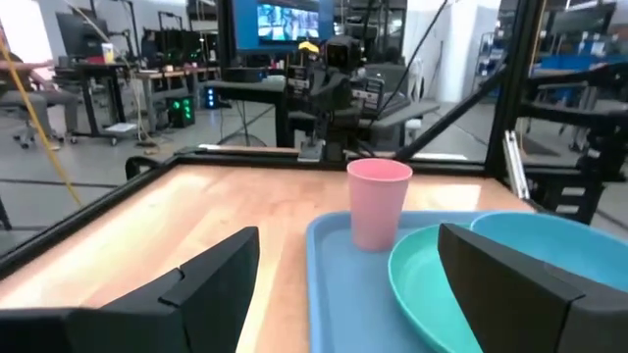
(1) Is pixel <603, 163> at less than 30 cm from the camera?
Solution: No
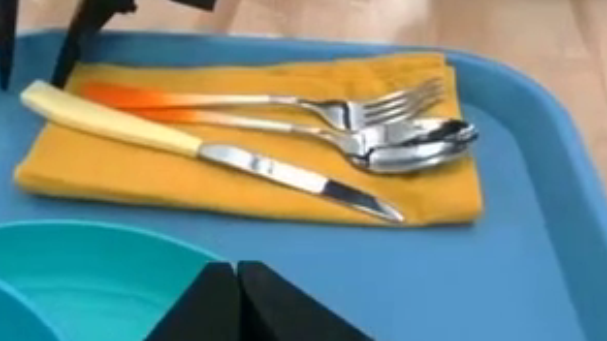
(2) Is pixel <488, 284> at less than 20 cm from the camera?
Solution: No
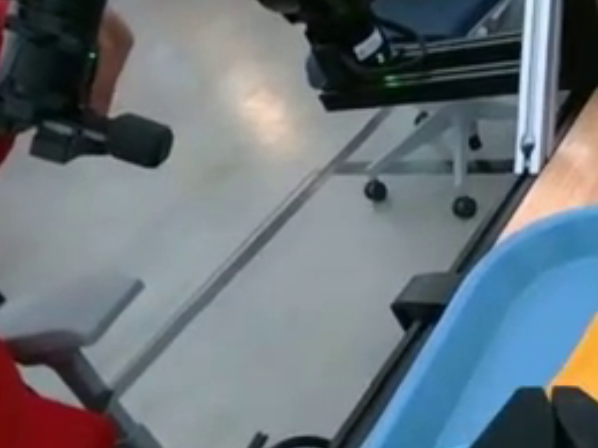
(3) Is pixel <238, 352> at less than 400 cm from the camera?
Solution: Yes
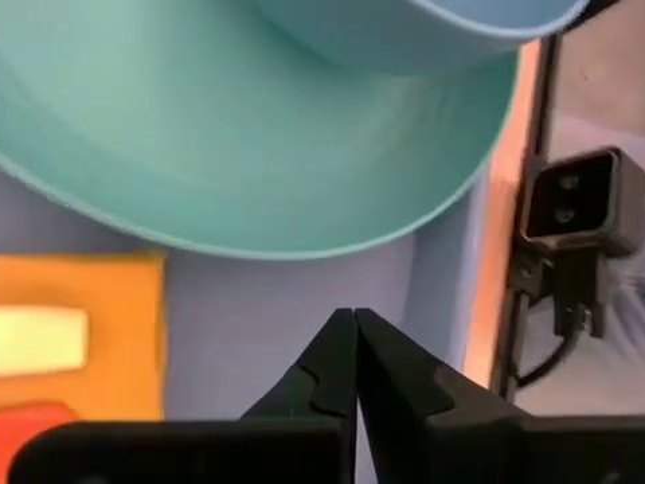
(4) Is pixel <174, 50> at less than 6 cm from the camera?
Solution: No
